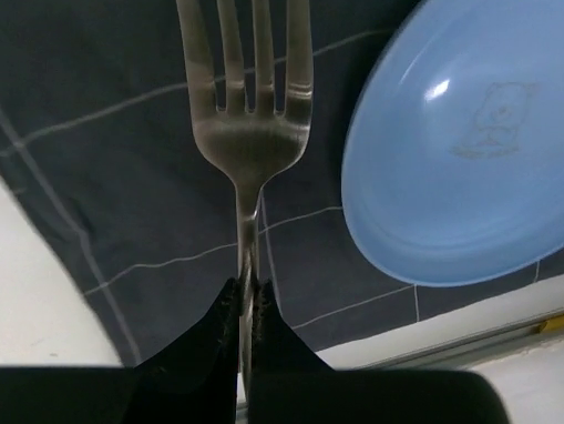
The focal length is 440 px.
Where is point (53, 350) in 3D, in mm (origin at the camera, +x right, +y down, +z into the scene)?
(-144, 87, 264)

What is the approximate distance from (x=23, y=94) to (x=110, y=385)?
170 mm

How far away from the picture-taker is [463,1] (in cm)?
18.7

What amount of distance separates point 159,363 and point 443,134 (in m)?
0.200

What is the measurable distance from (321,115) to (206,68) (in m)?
0.075

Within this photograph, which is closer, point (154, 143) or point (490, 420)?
point (490, 420)

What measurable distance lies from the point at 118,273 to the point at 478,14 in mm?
213

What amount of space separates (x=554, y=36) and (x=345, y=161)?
11.7 centimetres

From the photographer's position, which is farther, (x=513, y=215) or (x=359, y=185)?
(x=513, y=215)

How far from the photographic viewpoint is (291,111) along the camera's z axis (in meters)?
0.142

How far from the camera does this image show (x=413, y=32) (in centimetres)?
18.3

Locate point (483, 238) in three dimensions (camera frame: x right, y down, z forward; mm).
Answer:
(130, 17, 284)

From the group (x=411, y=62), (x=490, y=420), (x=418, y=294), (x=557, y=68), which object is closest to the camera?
(x=490, y=420)

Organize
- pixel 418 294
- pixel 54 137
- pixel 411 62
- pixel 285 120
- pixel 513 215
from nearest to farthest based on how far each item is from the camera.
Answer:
pixel 285 120
pixel 54 137
pixel 411 62
pixel 513 215
pixel 418 294

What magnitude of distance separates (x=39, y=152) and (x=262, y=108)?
0.103 metres

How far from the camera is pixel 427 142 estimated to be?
23.3 centimetres

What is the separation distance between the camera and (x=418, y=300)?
0.317 meters

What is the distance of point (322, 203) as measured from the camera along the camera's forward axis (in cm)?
24.1

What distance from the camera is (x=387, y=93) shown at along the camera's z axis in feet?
0.668

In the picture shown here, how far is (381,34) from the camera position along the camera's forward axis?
0.190 metres

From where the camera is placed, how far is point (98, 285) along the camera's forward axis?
232 millimetres

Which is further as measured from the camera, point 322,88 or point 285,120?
point 322,88

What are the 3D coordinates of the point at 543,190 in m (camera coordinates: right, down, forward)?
(0.163, -0.013, 0.276)
